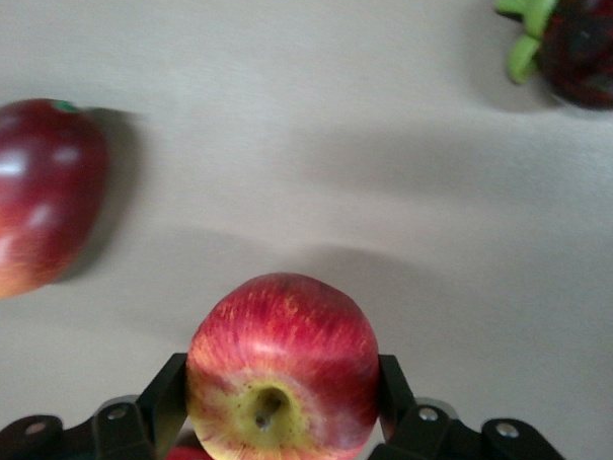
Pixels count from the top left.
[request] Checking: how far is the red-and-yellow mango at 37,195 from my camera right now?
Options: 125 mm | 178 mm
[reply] 178 mm
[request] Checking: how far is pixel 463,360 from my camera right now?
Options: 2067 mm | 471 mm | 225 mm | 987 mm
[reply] 225 mm
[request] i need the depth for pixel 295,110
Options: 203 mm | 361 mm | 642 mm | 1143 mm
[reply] 203 mm
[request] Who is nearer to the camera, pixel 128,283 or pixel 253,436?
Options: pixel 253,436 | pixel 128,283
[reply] pixel 253,436
